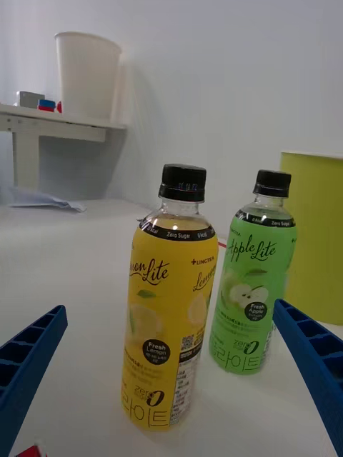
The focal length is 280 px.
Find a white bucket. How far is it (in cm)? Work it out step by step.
Position in the image: (86, 75)
Edges: (58, 73), (117, 79)
Apparent size = sqrt((117 - 58)**2 + (79 - 73)**2) = 59 px
Physical size ~ 18.9 cm
Depth = focal length * physical size / apparent size = 280 * 18.9 / 59 = 89.7 cm
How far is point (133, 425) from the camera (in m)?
0.226
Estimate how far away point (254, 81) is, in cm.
62.0
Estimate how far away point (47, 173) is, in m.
1.369
